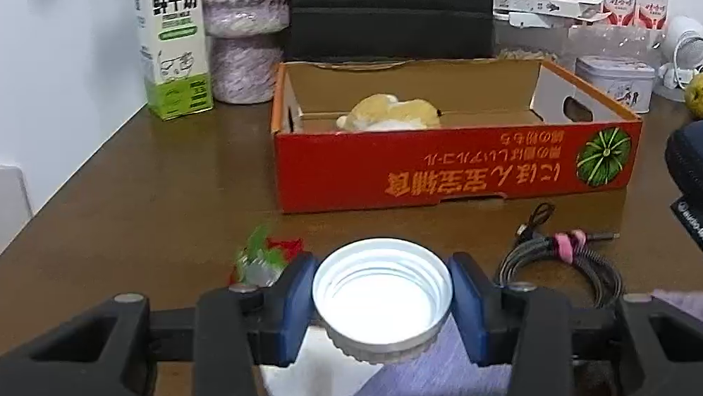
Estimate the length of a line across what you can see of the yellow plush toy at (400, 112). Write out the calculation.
Real size ≈ 9.0 cm
Opposite edges: (350, 112), (438, 112)
Apparent size = 438 − 350 = 88 px
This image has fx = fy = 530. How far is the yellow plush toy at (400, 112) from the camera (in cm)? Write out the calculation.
Depth = focal length × real size / apparent size = 530 × 9.0 / 88 = 54.2 cm
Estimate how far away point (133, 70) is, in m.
0.78
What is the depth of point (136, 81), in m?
0.78
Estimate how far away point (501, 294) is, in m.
0.11
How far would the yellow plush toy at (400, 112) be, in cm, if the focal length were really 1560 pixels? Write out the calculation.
Depth = focal length × real size / apparent size = 1560 × 9.0 / 88 = 159.5 cm
